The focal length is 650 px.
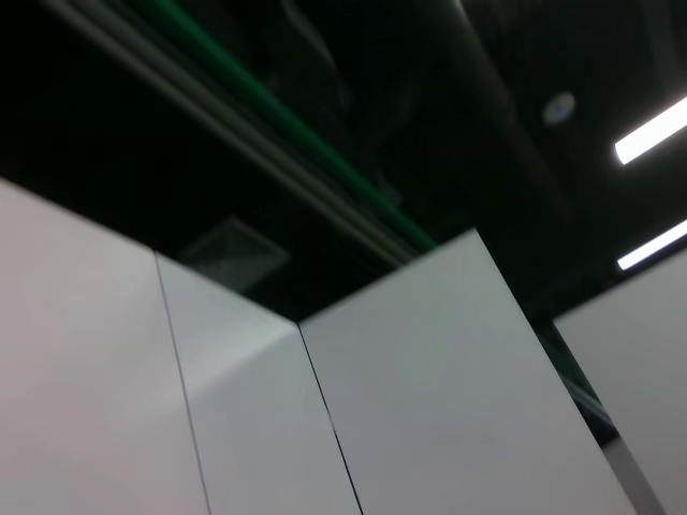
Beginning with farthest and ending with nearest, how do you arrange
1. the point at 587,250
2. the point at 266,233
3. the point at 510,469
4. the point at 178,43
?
the point at 587,250 → the point at 266,233 → the point at 178,43 → the point at 510,469

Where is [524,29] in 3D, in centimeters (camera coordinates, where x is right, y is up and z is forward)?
(87.5, 107.8, 307.1)

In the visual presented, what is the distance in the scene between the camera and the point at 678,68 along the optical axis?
3575 millimetres

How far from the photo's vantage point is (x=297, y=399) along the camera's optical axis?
1.107 metres

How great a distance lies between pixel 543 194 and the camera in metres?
3.919

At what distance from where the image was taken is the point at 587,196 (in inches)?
163.46

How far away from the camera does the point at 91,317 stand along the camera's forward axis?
2.566ft

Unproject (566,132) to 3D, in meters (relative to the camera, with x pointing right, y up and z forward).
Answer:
(1.300, 0.726, 3.728)

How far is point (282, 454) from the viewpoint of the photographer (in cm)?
97.6

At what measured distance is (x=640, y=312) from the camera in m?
1.511

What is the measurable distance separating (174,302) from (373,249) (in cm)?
211.1

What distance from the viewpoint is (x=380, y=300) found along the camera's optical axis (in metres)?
1.219

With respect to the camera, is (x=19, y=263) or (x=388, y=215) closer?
(x=19, y=263)

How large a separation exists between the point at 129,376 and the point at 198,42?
1687mm

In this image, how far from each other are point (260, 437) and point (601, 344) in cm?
91.9

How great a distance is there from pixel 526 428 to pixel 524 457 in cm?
4.4

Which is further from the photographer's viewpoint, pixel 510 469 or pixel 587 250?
pixel 587 250

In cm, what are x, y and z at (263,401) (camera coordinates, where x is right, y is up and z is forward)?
(-11.3, -21.9, 101.3)

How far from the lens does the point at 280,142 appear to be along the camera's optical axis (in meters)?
2.562

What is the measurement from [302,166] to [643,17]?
6.328 ft

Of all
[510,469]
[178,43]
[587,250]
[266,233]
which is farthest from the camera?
[587,250]

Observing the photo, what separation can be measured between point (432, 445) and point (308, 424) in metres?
0.206

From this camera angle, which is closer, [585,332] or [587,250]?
[585,332]
